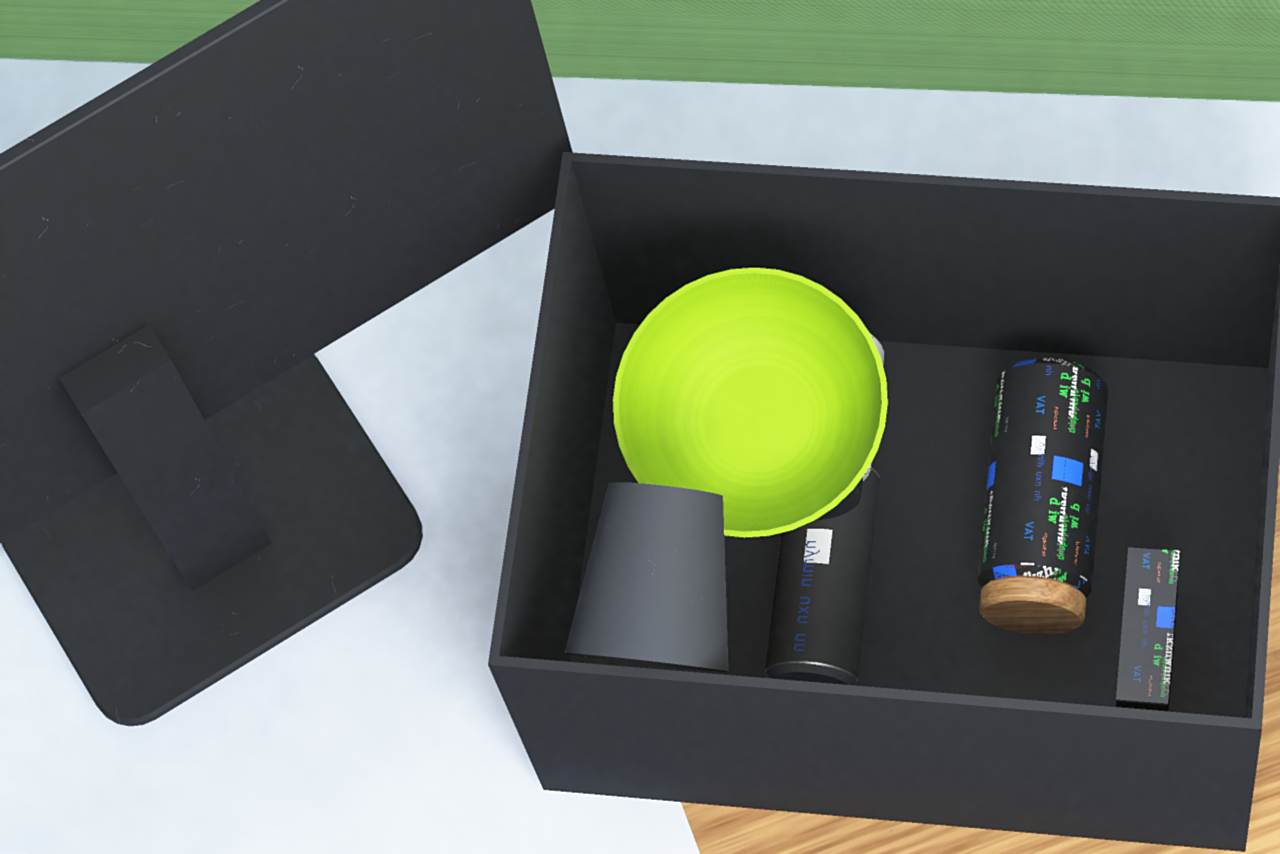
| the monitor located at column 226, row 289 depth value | 2.03 m |
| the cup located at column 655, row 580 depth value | 1.97 m |
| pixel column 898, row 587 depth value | 2.20 m |
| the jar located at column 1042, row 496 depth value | 2.14 m |
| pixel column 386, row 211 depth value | 2.05 m |
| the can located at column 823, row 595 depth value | 2.15 m |
